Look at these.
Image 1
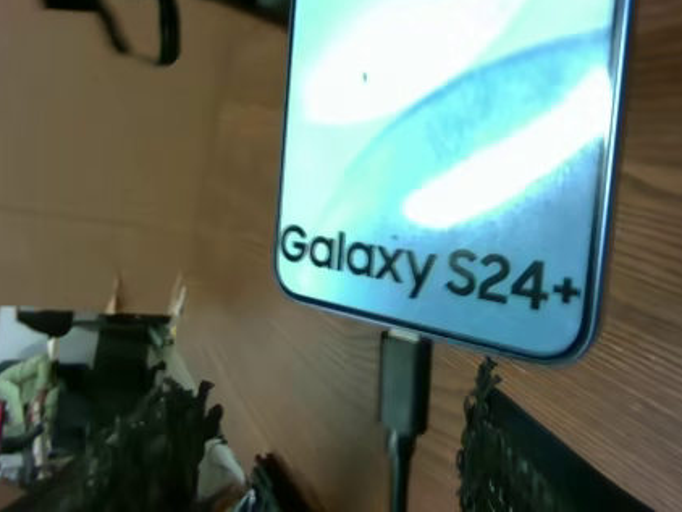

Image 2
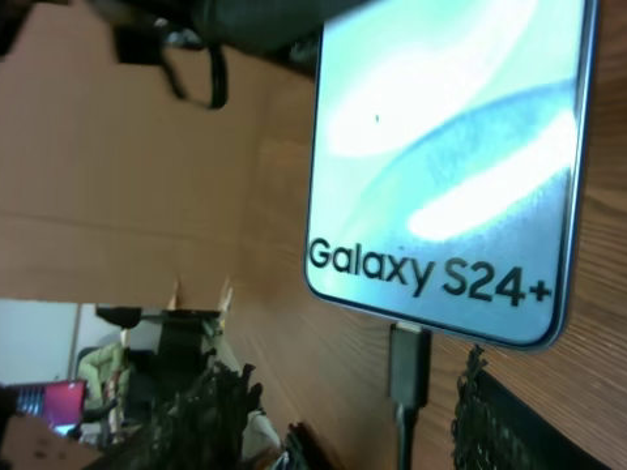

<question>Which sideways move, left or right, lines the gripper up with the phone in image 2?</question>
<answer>right</answer>
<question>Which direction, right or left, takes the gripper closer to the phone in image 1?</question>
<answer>right</answer>
